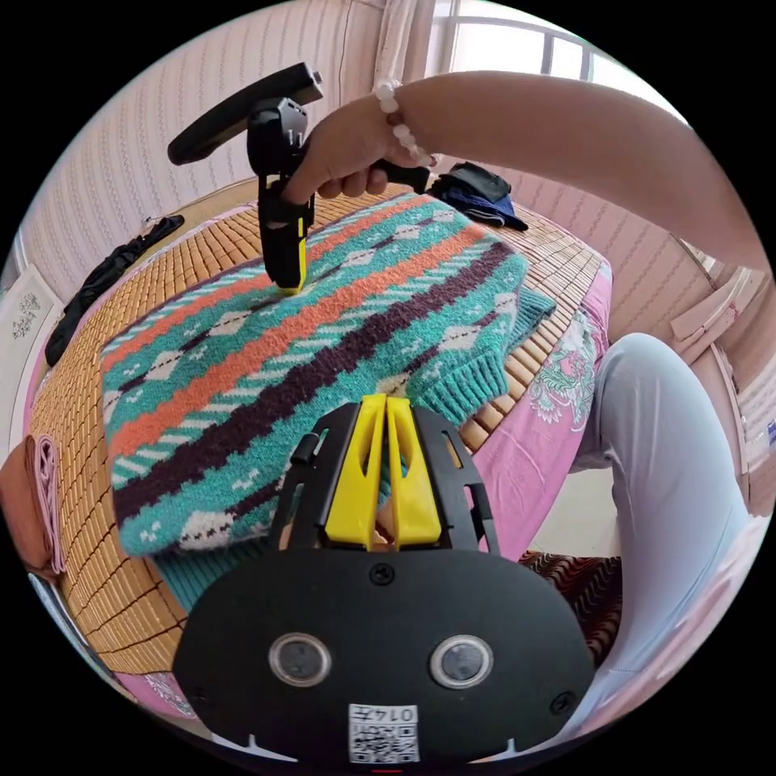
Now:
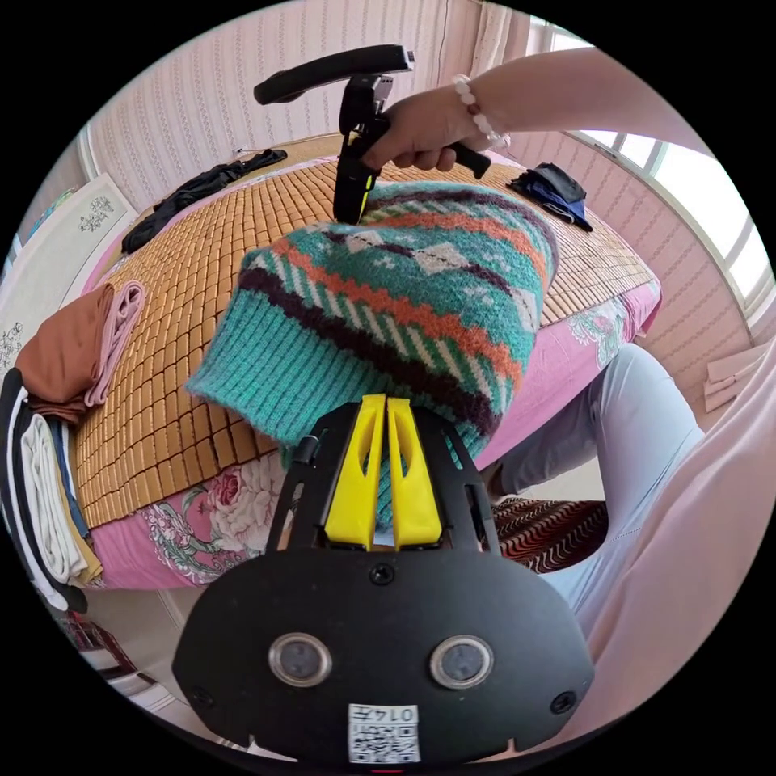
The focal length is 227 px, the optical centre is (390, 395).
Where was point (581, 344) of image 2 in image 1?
[551, 424]
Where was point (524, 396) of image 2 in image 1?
hidden
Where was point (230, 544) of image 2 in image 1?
out of view
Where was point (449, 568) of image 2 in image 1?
on the gripper
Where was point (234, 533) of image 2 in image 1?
out of view
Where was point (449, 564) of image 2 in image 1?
on the gripper
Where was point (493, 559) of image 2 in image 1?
on the gripper
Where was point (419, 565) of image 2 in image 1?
on the gripper
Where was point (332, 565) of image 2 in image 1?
on the gripper
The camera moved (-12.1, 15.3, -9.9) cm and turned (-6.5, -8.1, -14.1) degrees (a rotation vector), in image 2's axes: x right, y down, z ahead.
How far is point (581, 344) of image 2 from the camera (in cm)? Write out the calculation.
In image 1: (551, 424)
Lens distortion: too large to triangulate
Depth: about 31.5 cm
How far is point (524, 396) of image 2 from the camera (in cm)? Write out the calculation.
In image 1: hidden, so can't triangulate
Depth: about 27.3 cm
